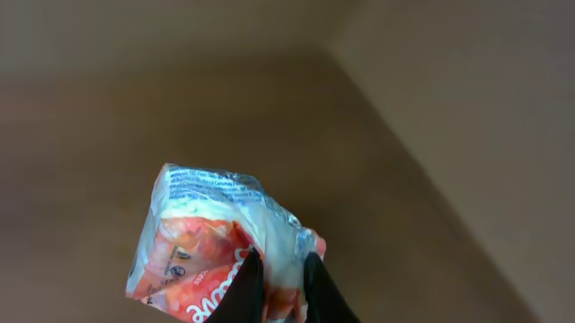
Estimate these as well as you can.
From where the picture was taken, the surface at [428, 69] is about 40.1 centimeters away.
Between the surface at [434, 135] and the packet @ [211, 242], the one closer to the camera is the packet @ [211, 242].
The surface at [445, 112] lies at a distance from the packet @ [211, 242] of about 40.8 centimeters.
